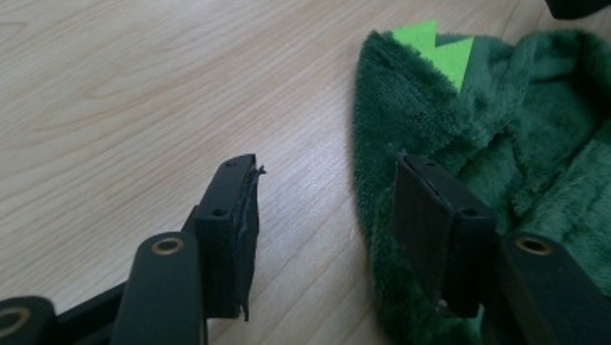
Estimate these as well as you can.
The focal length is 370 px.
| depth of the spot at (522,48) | 15.4 centimetres |
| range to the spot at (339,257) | 13.0 centimetres |
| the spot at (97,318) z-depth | 6.3 centimetres |
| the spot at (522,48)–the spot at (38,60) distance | 20.0 centimetres |
